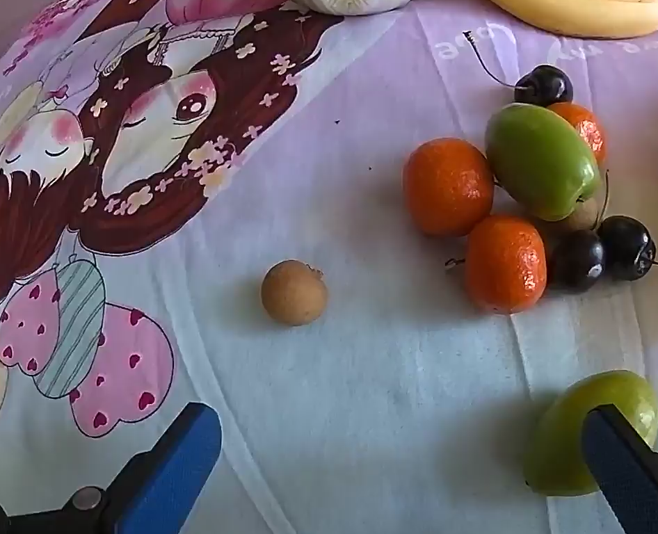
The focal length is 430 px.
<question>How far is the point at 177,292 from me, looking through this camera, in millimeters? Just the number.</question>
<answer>189</answer>
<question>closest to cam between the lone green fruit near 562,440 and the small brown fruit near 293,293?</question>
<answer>lone green fruit</answer>
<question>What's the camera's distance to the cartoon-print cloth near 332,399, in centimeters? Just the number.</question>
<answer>15.7</answer>
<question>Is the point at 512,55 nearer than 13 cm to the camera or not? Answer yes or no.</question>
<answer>No</answer>
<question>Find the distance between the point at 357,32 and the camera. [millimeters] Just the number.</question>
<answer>235</answer>
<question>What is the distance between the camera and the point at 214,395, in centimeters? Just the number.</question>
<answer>16.7</answer>
